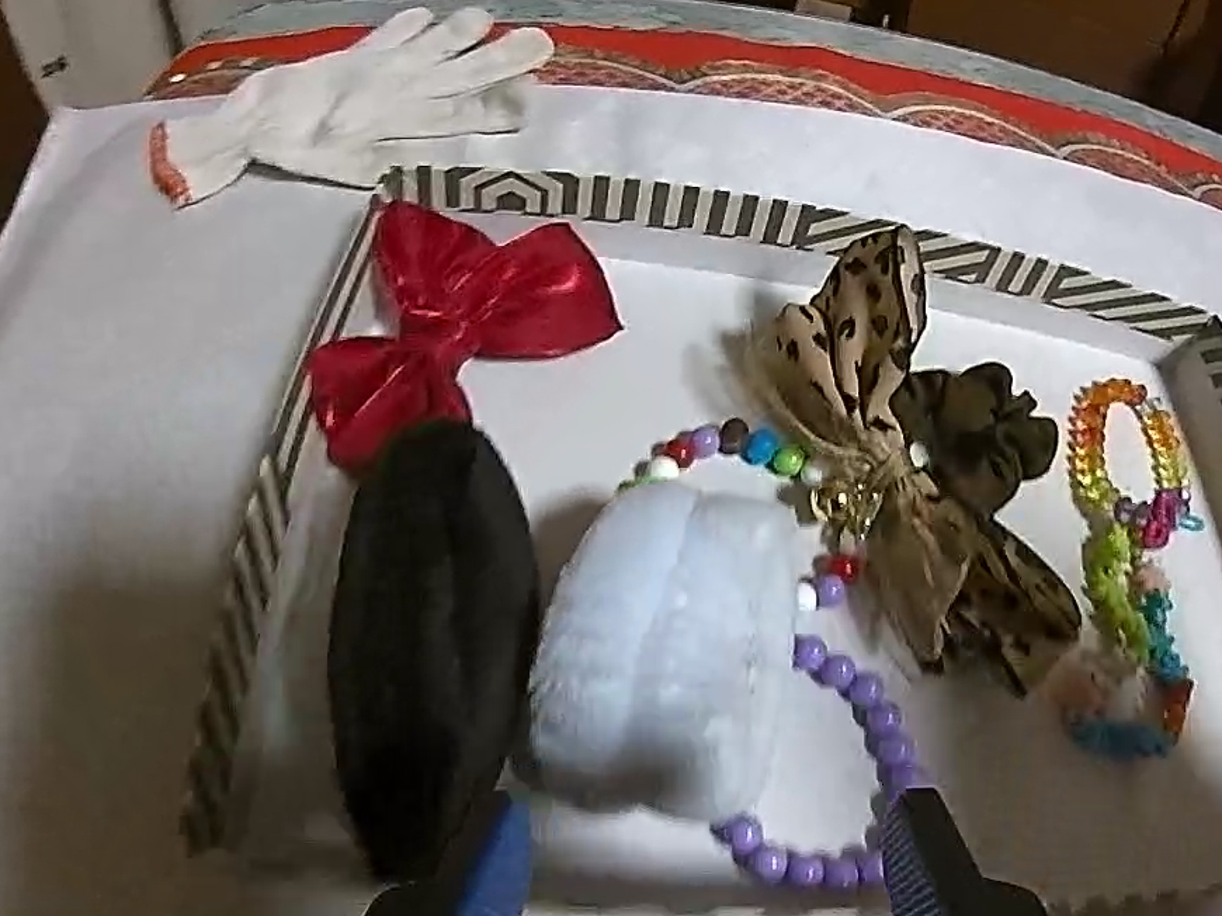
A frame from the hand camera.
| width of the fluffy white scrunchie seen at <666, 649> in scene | 5.6 centimetres |
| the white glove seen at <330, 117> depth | 30.8 centimetres |
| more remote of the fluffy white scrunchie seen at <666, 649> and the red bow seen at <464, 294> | the red bow |
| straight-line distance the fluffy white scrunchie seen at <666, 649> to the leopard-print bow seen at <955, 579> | 8.6 centimetres |
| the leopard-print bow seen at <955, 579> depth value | 22.5 centimetres |
